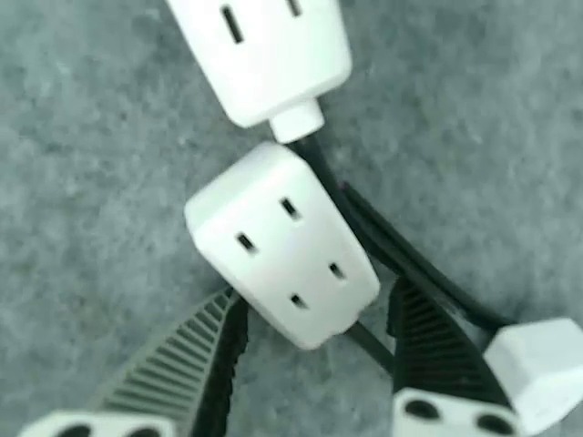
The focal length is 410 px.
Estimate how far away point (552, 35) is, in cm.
12.1
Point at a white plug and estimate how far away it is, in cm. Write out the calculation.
Location: (270, 55)
Endpoints: (203, 71), (350, 71)
Apparent span = 350 - 203 = 147 px
Real span ~ 2.9 cm
Depth = focal length * real span / apparent span = 410 * 2.9 / 147 = 8.1 cm
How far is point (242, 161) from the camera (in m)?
0.097
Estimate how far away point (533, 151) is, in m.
0.132
